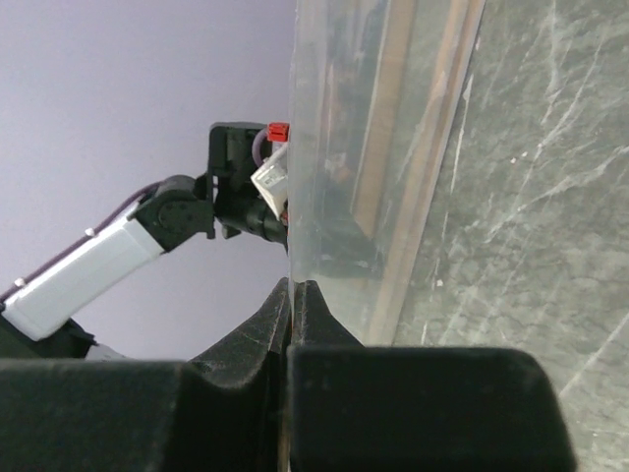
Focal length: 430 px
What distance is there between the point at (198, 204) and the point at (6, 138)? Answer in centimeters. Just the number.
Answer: 50.2
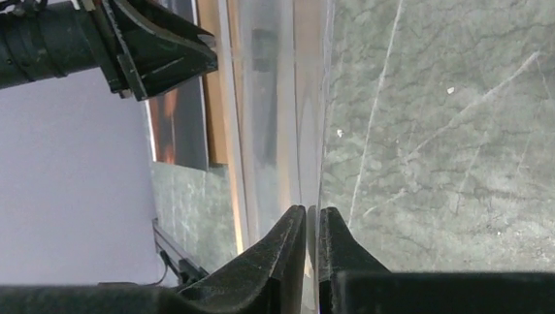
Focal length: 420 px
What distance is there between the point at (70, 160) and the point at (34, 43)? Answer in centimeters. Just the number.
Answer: 49.1
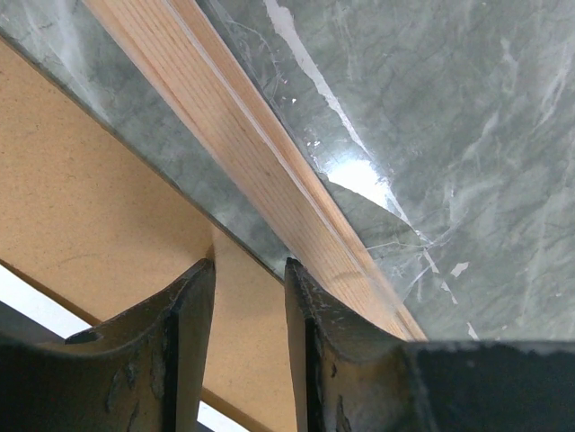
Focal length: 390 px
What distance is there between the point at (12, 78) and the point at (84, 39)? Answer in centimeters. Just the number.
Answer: 2.5
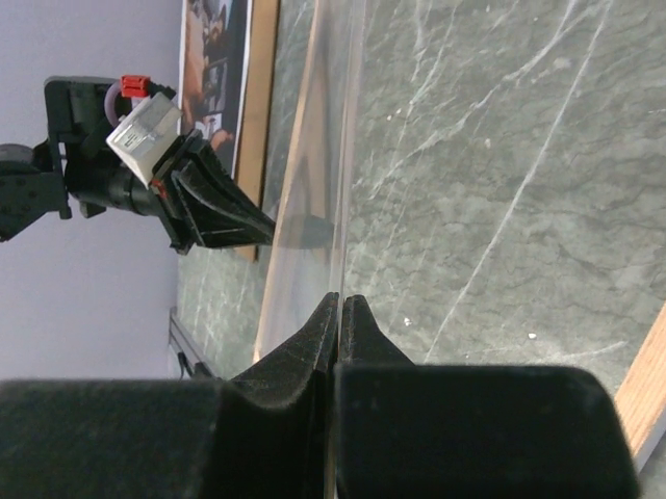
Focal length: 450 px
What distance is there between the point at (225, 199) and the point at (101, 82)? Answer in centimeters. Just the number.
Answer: 14.0
